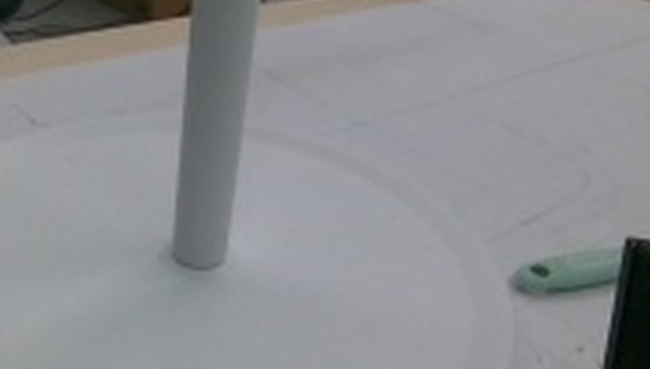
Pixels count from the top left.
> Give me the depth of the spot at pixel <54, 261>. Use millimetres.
243 millimetres
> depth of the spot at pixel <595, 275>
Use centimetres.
31.1 centimetres
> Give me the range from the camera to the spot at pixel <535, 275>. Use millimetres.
306 millimetres
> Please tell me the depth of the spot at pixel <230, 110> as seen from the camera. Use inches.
9.0 inches
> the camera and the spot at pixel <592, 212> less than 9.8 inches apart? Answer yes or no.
no
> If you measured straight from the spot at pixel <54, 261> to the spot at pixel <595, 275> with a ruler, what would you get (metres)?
0.205 metres
